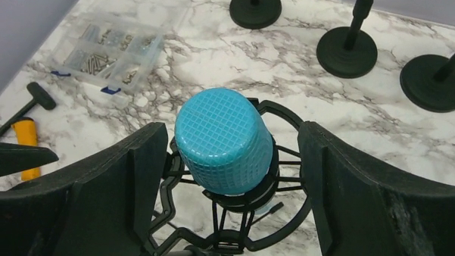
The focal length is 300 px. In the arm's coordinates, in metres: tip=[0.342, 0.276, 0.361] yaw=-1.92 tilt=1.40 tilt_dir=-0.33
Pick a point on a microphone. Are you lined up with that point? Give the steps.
Microphone: at (222, 137)
Where the gripper would land if lowered straight down: (232, 129)
Offset right in the picture ≈ 0.000 m
Offset up in the picture ≈ -0.015 m
Picture right, in the arm's axes = (cos(yaw), sin(yaw)) = (cos(-1.92), sin(-1.92)) = (-0.342, -0.940)
Picture up, in the arm's axes = (-sin(yaw), cos(yaw)) = (0.940, -0.342)
Move = offset right · picture right + offset up · picture up = 0.000 · (-0.342, -0.940) + (-0.015) · (0.940, -0.342) = (-0.014, 0.005) m
New position = tip + move = (0.342, 0.276) + (-0.014, 0.005) = (0.328, 0.281) m
Distance to move = √((-0.014)² + 0.005²) = 0.015 m
Lined up (within 0.02 m)? 0.015 < 0.02, so yes
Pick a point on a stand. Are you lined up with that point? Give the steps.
Stand: at (345, 50)
Where the gripper would land if lowered straight down: (232, 129)
Offset right in the picture ≈ 0.163 m
Offset up in the picture ≈ 0.274 m
Picture right, in the arm's axes = (cos(yaw), sin(yaw)) = (cos(-1.92), sin(-1.92)) = (-0.342, -0.940)
Picture up, in the arm's axes = (-sin(yaw), cos(yaw)) = (0.940, -0.342)
Move = offset right · picture right + offset up · picture up = 0.163 · (-0.342, -0.940) + 0.274 · (0.940, -0.342) = (0.202, -0.247) m
New position = tip + move = (0.342, 0.276) + (0.202, -0.247) = (0.544, 0.029) m
Distance to move = √(0.202² + (-0.247)²) = 0.319 m
Lined up (within 0.02 m)? 0.319 ≥ 0.02, so no
